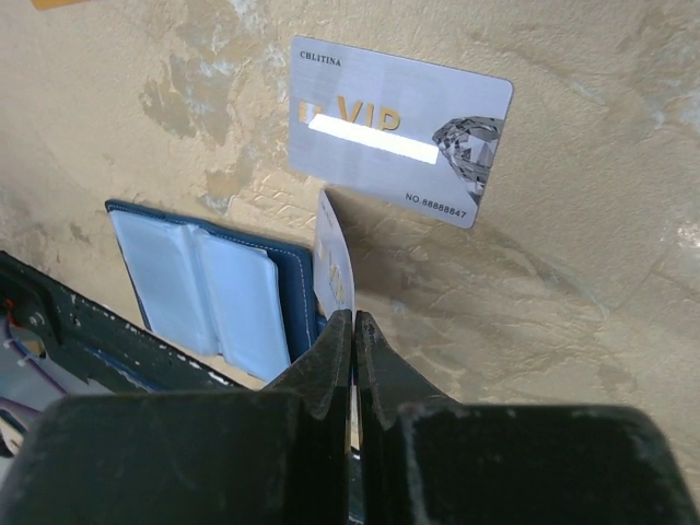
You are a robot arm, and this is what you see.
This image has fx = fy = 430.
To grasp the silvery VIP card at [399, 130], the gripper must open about 5.2 centimeters.
